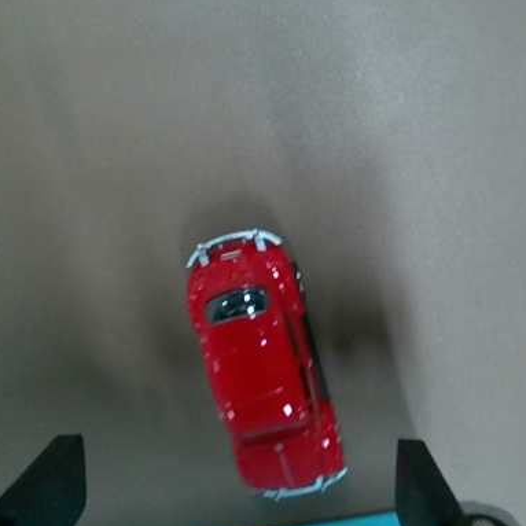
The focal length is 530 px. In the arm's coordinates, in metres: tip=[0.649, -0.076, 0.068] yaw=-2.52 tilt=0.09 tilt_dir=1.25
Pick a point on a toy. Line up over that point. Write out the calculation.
Toy: pixel (245, 297)
Going straight down, the gripper lands at: (257, 403)
Error right in the image ~ -0.004 m
Error up in the image ~ 0.039 m
Image right, in the arm's axes = (cos(yaw), sin(yaw)) = (cos(-2.52), sin(-2.52)) = (-0.813, -0.582)
Image up, in the arm's axes = (-sin(yaw), cos(yaw)) = (0.582, -0.813)
Move = error right * image right + error up * image up = -0.004 * (-0.813, -0.582) + 0.039 * (0.582, -0.813) = (0.026, -0.029) m
Goal = tip + move = (0.649, -0.076) + (0.026, -0.029) = (0.675, -0.105) m
Distance to move = sqrt(0.026**2 + (-0.029)**2) = 0.039 m
Lined up before the move (within 0.02 m)? 0.039 >= 0.02, so no
